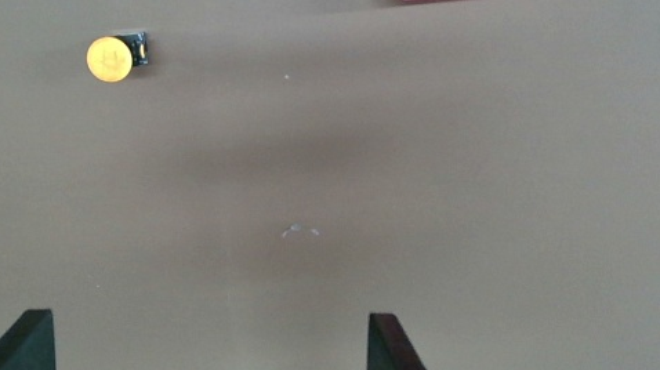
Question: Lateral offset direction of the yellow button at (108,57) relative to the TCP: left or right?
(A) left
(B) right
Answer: (A) left

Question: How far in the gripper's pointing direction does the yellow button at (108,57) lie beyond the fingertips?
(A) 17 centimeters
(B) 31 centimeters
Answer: (B) 31 centimeters

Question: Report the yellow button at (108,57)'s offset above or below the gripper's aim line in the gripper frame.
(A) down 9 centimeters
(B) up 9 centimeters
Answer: (B) up 9 centimeters

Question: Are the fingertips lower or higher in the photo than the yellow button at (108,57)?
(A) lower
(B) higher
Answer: (A) lower

